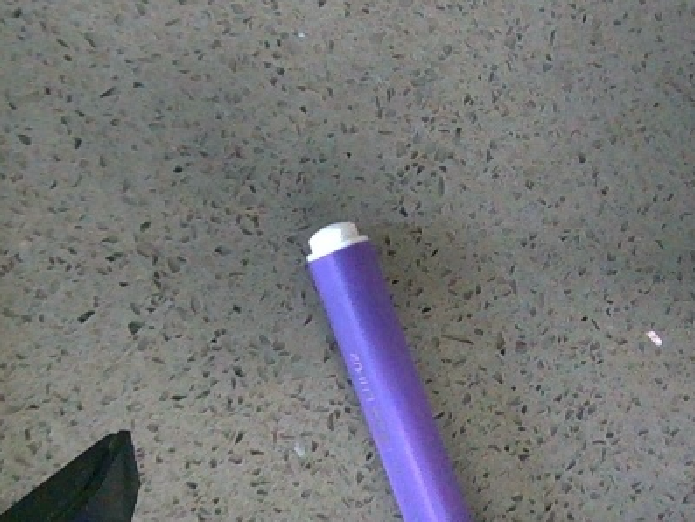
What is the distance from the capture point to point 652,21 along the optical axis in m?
0.197

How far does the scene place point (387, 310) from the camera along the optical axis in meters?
0.161

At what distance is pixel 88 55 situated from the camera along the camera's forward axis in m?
0.166

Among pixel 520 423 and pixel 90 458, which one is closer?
pixel 90 458

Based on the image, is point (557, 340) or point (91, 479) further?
point (557, 340)

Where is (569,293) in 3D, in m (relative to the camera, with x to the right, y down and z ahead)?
(0.058, 0.009, 0.182)

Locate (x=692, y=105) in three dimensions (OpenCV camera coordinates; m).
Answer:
(0.095, -0.043, 0.196)

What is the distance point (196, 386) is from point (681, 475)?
12.9cm

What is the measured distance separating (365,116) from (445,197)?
0.093 feet

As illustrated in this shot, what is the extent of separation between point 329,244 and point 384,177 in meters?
0.026

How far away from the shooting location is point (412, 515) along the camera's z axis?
0.520ft

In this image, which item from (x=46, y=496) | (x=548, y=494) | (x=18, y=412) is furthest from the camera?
(x=548, y=494)

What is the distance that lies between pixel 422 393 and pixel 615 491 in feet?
0.201

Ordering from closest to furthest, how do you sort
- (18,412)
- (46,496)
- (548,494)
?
(46,496)
(18,412)
(548,494)

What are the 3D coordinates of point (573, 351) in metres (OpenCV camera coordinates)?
(0.059, 0.024, 0.180)

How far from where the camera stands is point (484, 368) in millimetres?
175

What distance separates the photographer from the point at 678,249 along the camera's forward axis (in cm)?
18.9

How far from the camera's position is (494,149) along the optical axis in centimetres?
18.3

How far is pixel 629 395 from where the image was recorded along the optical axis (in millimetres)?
182

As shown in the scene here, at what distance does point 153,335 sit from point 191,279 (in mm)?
16

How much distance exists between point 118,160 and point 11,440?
68 mm

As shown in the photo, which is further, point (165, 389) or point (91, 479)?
point (165, 389)

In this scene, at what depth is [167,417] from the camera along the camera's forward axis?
159 millimetres
